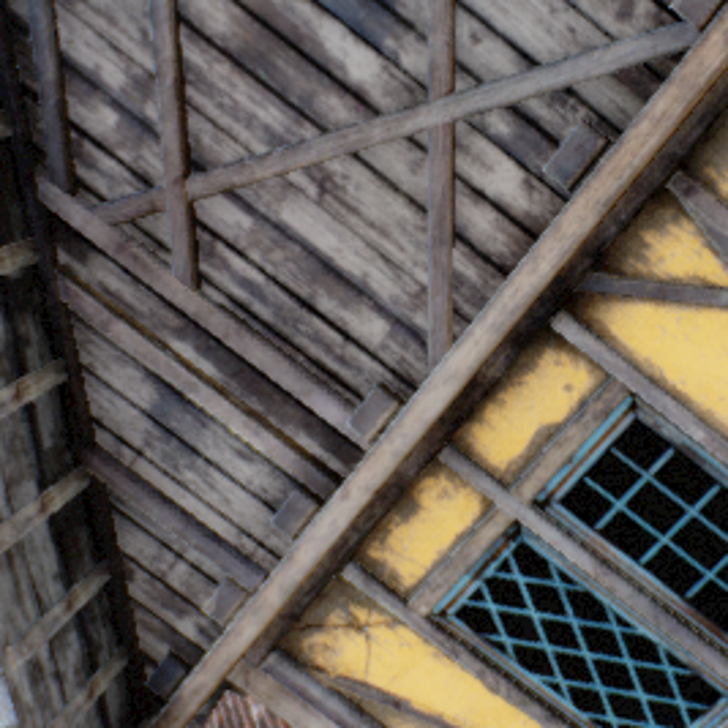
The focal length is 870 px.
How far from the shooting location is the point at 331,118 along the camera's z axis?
3.15m

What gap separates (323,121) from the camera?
125 inches

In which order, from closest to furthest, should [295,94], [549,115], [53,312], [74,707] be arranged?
[549,115], [295,94], [53,312], [74,707]

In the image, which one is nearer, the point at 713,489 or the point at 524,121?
the point at 524,121

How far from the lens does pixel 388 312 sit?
3.36 m

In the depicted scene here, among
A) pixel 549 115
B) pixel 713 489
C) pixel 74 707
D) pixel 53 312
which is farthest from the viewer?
pixel 74 707

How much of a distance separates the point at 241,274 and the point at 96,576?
1552mm

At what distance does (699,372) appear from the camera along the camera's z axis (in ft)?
10.7

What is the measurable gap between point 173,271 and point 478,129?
1332mm

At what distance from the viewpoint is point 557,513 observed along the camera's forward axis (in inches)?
147

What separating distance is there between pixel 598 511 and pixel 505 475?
0.42 meters

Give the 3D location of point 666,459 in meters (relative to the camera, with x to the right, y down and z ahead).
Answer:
(1.25, 0.39, 3.46)

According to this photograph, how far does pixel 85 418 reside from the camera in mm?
3985

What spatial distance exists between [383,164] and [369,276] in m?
0.43

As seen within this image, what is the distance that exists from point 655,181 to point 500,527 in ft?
5.40

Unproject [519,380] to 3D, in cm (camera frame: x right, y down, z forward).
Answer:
(65, 6, 355)

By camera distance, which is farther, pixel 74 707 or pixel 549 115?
pixel 74 707

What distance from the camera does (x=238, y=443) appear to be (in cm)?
382

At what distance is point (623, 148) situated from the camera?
2772mm

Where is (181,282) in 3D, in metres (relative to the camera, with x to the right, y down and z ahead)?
(-0.67, -0.33, 3.57)

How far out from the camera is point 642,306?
326 cm

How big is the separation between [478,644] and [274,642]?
983mm

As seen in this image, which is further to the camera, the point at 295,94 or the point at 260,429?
the point at 260,429
